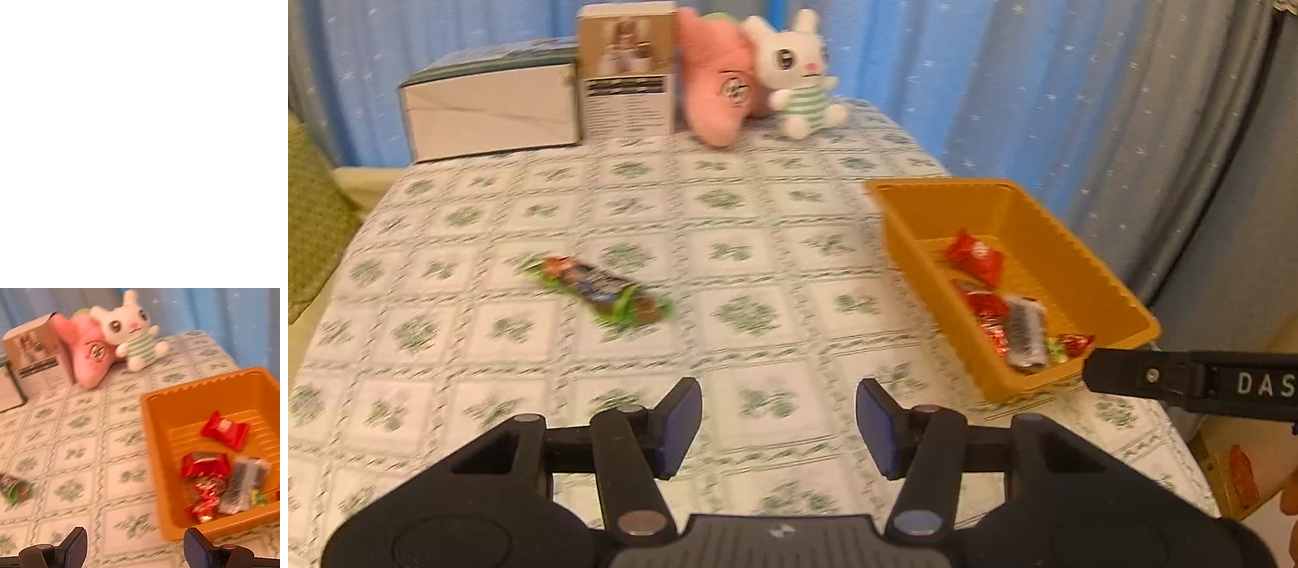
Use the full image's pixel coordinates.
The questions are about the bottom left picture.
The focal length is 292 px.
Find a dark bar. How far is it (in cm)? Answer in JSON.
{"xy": [243, 483], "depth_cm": 32.7}
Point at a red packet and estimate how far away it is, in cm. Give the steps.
Location: (225, 430)
Endpoints: (220, 442), (230, 419)
Size in pixels = sqrt((230 - 220)**2 + (442 - 419)**2) = 25 px
Physical size ~ 3.5 cm
Depth = focal length * physical size / size in pixels = 292 * 3.5 / 25 = 40.9 cm
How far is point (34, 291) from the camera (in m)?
0.80
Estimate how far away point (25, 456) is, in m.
0.53
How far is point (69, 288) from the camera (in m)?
0.78
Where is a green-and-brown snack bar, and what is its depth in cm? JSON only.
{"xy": [7, 485], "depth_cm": 46.6}
